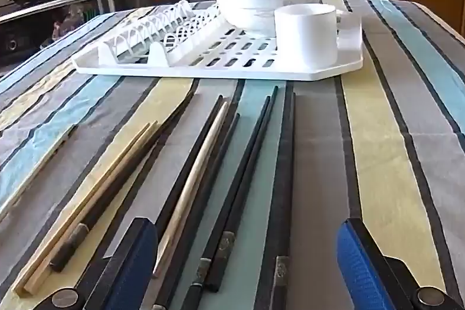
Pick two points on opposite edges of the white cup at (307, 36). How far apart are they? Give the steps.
Real size ≈ 6.4 cm
Endpoints: (276, 36), (336, 36)
Apparent size = 336 − 276 = 60 px
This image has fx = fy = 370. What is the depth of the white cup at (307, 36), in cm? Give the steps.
Distance from the camera = focal length × real size ÷ apparent size = 370 × 6.4 ÷ 60 = 39.5 cm
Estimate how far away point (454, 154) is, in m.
0.26
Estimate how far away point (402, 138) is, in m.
0.28
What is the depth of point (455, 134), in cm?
28.0
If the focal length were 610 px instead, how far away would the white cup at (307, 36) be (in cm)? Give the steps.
Distance from the camera = focal length × real size ÷ apparent size = 610 × 6.4 ÷ 60 = 65.1 cm
